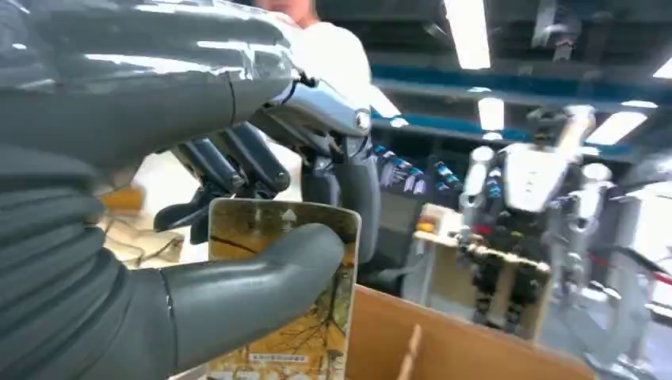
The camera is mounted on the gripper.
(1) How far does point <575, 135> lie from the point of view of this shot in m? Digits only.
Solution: 1.82
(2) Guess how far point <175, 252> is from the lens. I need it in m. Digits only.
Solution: 0.62
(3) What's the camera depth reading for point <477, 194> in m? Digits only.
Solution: 2.01
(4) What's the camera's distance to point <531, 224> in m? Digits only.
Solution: 1.94
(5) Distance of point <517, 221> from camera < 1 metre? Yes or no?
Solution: No
